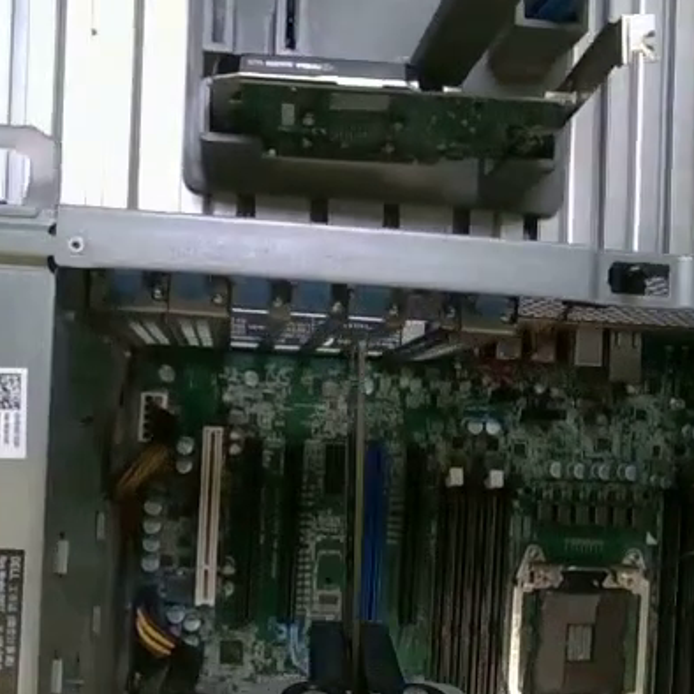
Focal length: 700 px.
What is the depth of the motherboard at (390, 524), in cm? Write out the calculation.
Physical size ≈ 28.8 cm
Opposite edges: (136, 522), (684, 528)
Size in the image = √((684 - 136)² + (528 - 522)²) = 548 px
Depth = focal length · physical size / size in the image = 700 · 28.8 / 548 = 36.8 cm
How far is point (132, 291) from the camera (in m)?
0.232
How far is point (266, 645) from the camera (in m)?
0.350
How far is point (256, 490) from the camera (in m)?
0.347
